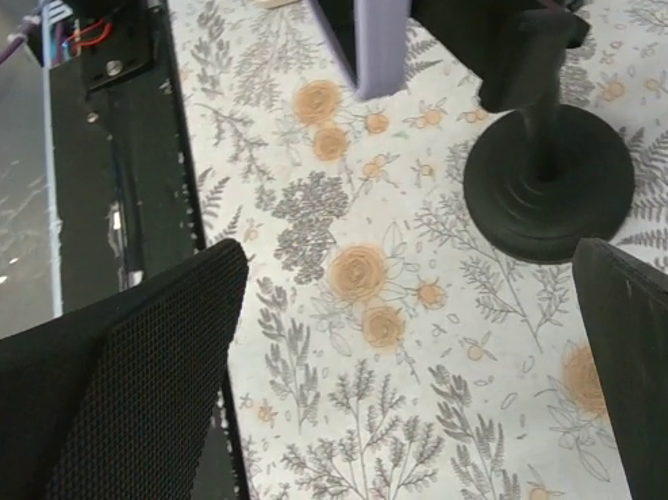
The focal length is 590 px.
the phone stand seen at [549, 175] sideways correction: 8.7 centimeters to the right
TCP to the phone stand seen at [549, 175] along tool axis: 16.1 centimeters
